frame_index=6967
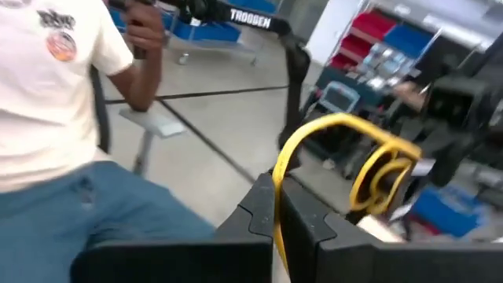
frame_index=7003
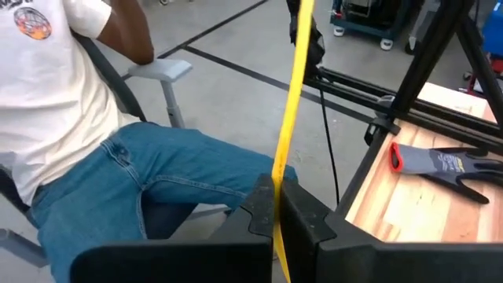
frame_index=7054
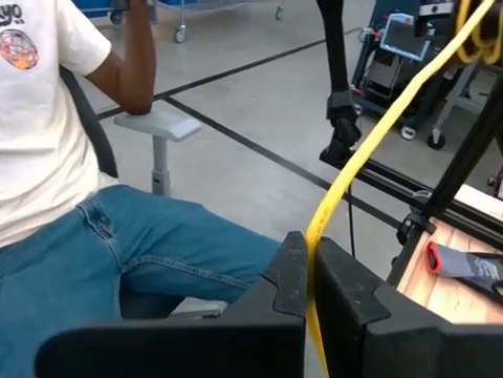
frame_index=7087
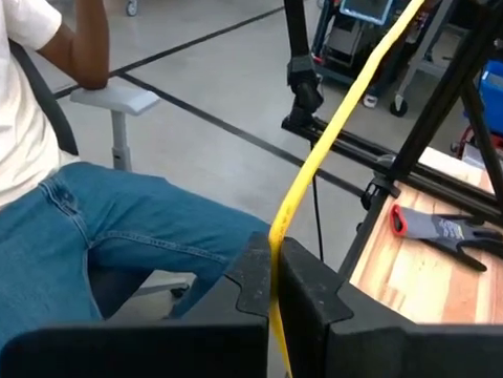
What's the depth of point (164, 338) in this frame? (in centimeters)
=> 3.4
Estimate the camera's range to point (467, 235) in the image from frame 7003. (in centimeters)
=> 40.7
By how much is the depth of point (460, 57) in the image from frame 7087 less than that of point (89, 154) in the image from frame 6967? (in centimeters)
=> 16.3
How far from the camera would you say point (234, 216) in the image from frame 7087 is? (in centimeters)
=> 72.1
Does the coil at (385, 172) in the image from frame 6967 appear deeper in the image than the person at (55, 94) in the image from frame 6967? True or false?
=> false
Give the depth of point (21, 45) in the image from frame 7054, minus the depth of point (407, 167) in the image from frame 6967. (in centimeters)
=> 51.0
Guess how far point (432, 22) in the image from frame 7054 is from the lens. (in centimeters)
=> 33.3
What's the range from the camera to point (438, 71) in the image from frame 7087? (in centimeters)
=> 232.6
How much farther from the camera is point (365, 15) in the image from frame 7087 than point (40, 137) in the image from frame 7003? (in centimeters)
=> 155.2
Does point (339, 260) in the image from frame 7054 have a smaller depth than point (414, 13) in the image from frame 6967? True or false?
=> true
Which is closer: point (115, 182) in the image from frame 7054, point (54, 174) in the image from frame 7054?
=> point (54, 174) in the image from frame 7054
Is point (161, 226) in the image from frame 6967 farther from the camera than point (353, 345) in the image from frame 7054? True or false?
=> true
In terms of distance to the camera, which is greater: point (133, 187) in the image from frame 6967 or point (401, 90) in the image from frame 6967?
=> point (401, 90) in the image from frame 6967
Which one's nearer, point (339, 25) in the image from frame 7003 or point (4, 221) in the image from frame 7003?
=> point (4, 221) in the image from frame 7003
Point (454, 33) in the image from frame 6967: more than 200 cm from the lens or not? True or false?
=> true
